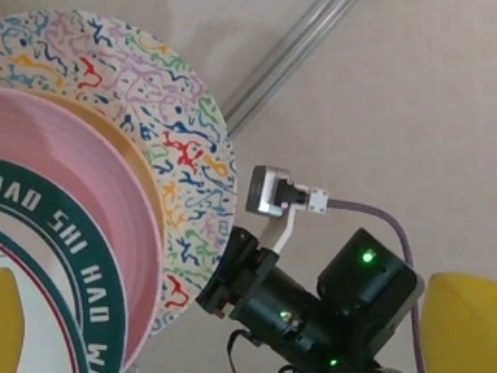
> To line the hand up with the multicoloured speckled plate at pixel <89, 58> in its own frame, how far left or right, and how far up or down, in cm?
9.9 cm left, then 11.0 cm down.
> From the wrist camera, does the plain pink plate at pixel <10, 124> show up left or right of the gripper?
Left.
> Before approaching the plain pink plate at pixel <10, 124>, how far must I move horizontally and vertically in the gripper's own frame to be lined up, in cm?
11.9 cm left, then 9.8 cm down.
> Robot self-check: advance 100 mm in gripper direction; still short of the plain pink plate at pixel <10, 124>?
Yep.
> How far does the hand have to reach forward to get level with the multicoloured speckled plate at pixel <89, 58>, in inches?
13.1 in.
